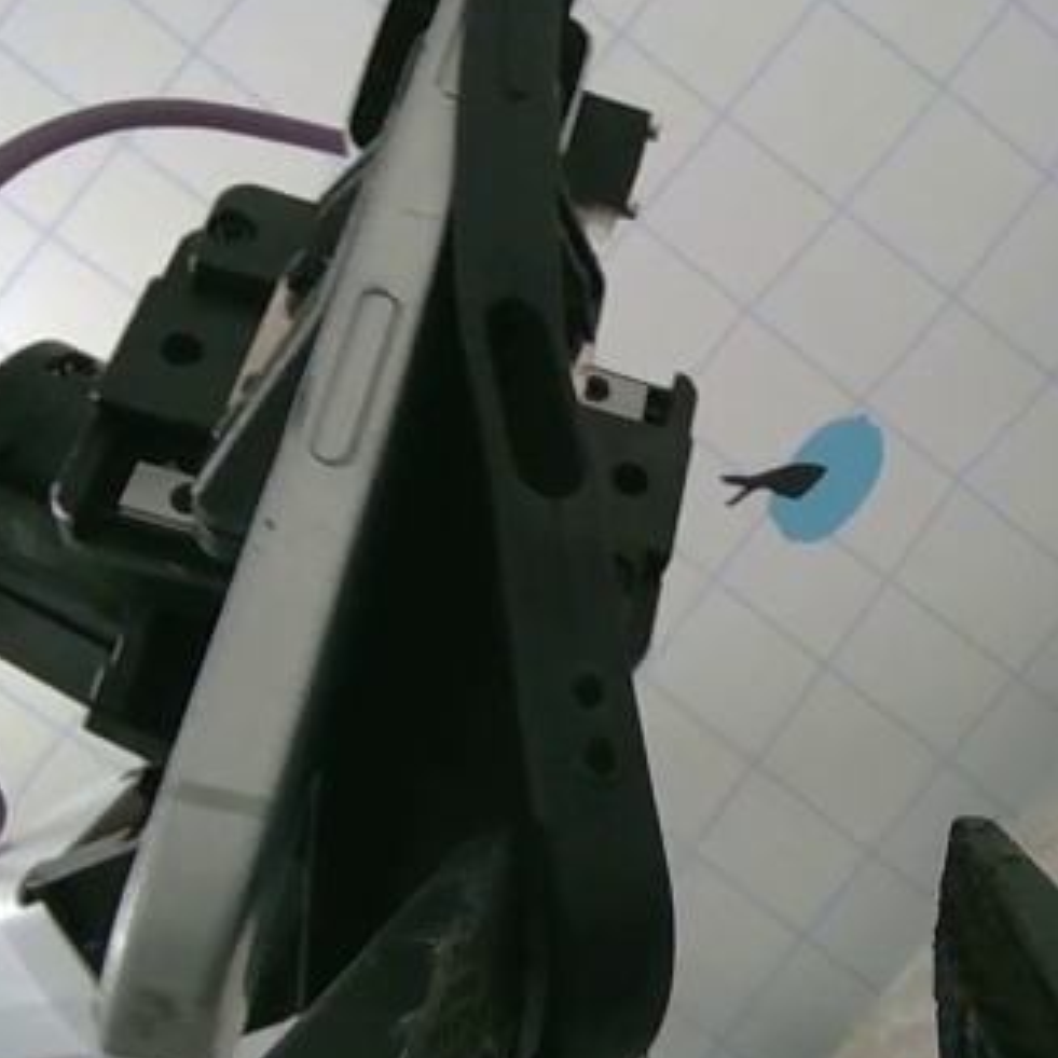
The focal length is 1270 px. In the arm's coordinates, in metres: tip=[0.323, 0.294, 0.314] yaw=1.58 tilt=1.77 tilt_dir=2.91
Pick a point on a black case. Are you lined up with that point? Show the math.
Black case: at (538, 299)
Where the gripper would land, going straight down: (738, 891)
Error right in the image ≈ 0.023 m (measured in the arm's xy plane; from this camera angle, the point appears left of the landing spot)
Error up in the image ≈ 0.019 m
Image right, in the arm's axes = (cos(yaw), sin(yaw)) = (cos(1.58), sin(1.58)) = (-0.009, 1.000)
Image up, in the arm's axes = (-sin(yaw), cos(yaw)) = (-1.000, -0.009)
Move = error right × image right + error up × image up = 0.023 × (-0.009, 1.000) + 0.019 × (-1.000, -0.009) = (-0.019, 0.023) m
Goal = tip + move = (0.323, 0.294) + (-0.019, 0.023) = (0.304, 0.317) m
Length of the move = √((-0.019)² + 0.023²) = 0.030 m
Lined up (within 0.02 m)? 0.030 ≥ 0.02, so no
